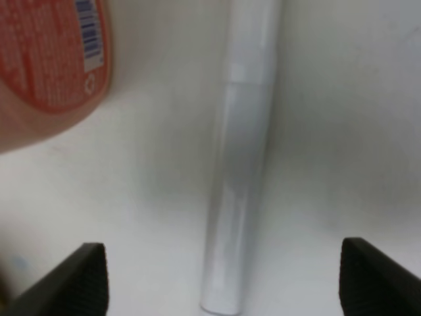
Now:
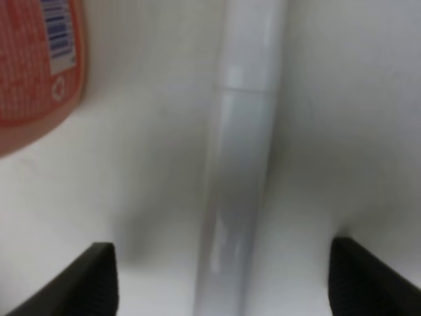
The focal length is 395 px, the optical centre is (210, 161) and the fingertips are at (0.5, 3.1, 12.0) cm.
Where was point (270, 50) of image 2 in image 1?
[266, 49]
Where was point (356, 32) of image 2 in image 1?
[340, 32]
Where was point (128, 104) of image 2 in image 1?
[147, 98]
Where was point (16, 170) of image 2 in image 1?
[49, 155]
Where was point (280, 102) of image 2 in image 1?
[275, 93]
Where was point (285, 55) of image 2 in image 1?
[279, 53]
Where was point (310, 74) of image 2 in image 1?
[300, 68]
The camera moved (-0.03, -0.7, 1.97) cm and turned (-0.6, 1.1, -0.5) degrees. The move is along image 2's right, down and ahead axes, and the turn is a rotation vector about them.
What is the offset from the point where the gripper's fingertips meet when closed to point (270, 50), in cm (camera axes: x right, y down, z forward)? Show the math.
In image 1: (266, 49)
Lens distortion: small, but the point shifts too little to triangulate reliably
Depth ≈ 10.7 cm
Right of the camera = (x − centre x) × depth / focal length = (270 − 210) × 10.7 / 395 = 1.6 cm
Down from the camera = (y − centre y) × depth / focal length = (50 − 161) × 10.7 / 395 = -3.0 cm
From the fingertips = (right, down, depth) − fingertips = (1.6, -3.0, 10.7) − (0.5, 3.1, 12.0) = (1.1, -6.1, -1.3) cm
If I closed now, would that point be between the fingertips? no
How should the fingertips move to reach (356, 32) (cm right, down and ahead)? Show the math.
In image 1: (340, 32)
Lens distortion: small
With the camera's turn undone = (340, 32) rotated by (0.6, -1.1, 0.5) degrees = (333, 29)
Parallax in x = 333 − 356 = -23 px
Pixels from centre = 333 − 210 = 123 px
Depth = (focal length × move right − pixels from centre × move ahead) / parallax = (395 × (-0.03) − 123 × 1.97) / (-23) = (-11.85 − 242.31) / (-23) = -254.16 / (-23) = 11.1 cm
Right of the camera = (x − centre x) × depth / focal length = (356 − 210) × 11.1 / 395 = 4.1 cm
Down from the camera = (y − centre y) × depth / focal length = (32 − 161) × 11.1 / 395 = -3.6 cm
From the fingertips = (right, down, depth) − fingertips = (4.1, -3.6, 11.1) − (0.5, 3.1, 12.0) = (3.6, -6.7, -0.9) cm
If I closed now, would that point be between the fingertips? no
